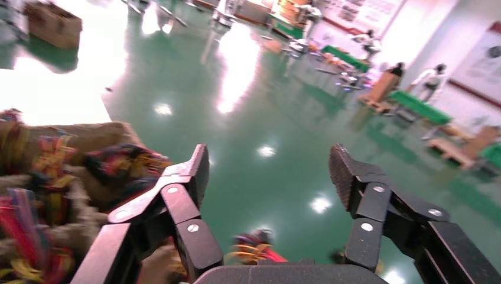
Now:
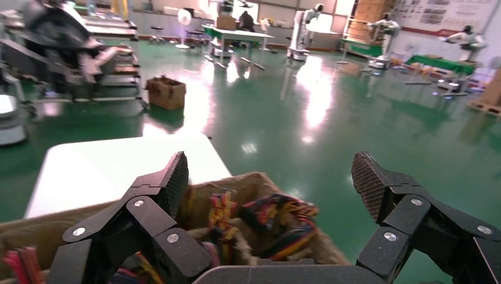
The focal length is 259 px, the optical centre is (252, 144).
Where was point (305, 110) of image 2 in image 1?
[223, 78]
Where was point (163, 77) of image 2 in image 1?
[51, 4]
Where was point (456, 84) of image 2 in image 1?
[355, 79]
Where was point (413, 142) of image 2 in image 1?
[313, 123]
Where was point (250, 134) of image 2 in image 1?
[161, 93]
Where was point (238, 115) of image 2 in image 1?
[148, 70]
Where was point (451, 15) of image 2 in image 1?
[361, 17]
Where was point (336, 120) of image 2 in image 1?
[250, 93]
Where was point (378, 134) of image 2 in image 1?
[285, 112]
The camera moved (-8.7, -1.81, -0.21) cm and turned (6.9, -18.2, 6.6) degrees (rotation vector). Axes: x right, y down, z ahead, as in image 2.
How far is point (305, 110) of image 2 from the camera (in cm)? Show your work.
Match in image 1: (223, 78)
Lens distortion: small
With the camera's turn undone = (223, 78) rotated by (-6.9, 18.2, -6.6) degrees = (300, 109)
Shift in x = 300 - 305 = -5 px, too small to triangulate
Depth: about 371.2 cm
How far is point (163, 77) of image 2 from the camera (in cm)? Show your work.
Match in image 1: (51, 4)
Lens distortion: small
With the camera's turn undone = (51, 4) rotated by (-6.9, 18.2, -6.6) degrees = (156, 76)
Shift in x = 156 - 163 = -7 px, too small to triangulate
Depth: about 308.8 cm
